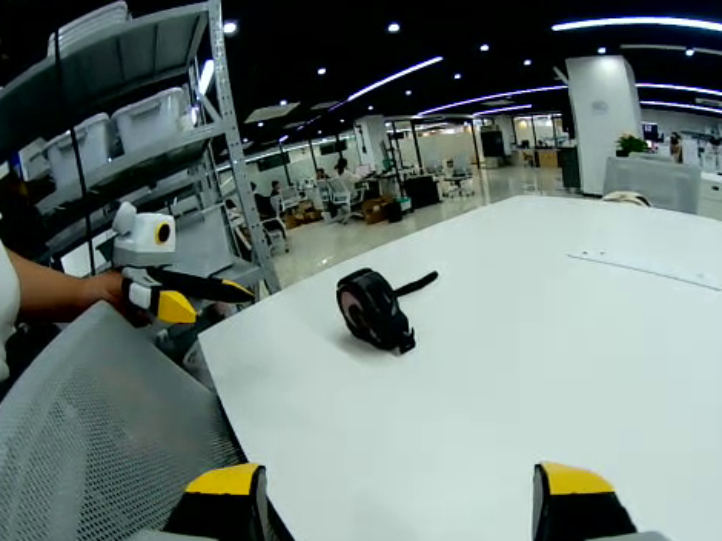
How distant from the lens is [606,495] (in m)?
0.076

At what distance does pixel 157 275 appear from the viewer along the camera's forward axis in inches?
13.68

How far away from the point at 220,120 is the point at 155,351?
0.894 metres

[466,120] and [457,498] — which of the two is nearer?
[457,498]

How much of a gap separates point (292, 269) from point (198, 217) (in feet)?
8.180

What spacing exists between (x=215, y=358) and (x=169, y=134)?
941mm

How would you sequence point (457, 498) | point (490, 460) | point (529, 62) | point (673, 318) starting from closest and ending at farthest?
1. point (457, 498)
2. point (490, 460)
3. point (673, 318)
4. point (529, 62)

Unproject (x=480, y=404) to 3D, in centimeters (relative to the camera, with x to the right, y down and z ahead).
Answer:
(10.0, 11.4, 24.6)

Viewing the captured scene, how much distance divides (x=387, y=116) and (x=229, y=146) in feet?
18.766

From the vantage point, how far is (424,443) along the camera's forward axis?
8.83 inches

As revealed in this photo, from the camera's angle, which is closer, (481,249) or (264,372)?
(264,372)

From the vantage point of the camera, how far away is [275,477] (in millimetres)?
225

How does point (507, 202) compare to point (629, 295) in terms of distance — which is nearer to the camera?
point (629, 295)

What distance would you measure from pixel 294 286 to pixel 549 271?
503 mm

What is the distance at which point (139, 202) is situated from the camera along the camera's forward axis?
1.840 m

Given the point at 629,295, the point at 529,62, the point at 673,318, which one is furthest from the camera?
the point at 529,62

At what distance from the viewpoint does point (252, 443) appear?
270 mm

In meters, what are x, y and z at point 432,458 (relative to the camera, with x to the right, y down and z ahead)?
(0.051, 0.140, 0.208)

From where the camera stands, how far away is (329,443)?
251 millimetres

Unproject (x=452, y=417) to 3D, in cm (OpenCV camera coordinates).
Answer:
(7.5, 12.1, 24.2)

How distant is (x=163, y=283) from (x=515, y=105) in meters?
6.608

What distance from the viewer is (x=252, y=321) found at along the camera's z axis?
56.5 cm

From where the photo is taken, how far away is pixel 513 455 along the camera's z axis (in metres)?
0.187
